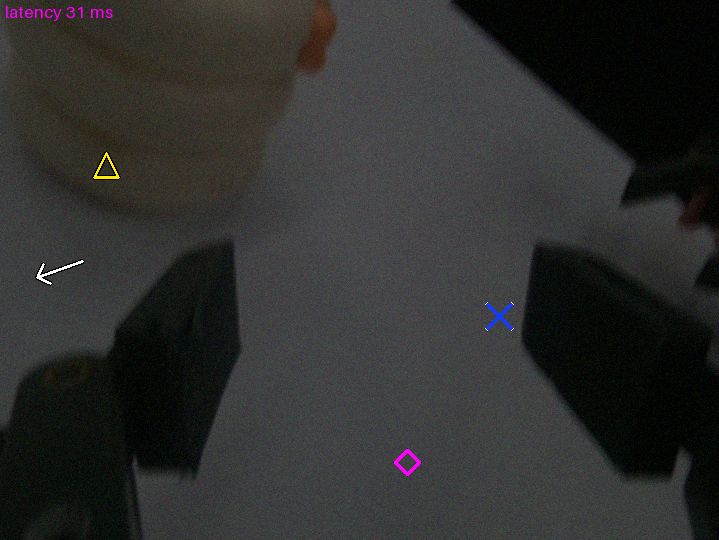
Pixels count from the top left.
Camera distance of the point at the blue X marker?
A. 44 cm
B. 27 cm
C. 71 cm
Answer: B
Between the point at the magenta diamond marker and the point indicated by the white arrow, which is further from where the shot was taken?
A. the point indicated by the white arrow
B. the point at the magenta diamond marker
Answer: B
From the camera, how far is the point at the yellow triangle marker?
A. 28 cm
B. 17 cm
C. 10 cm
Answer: B
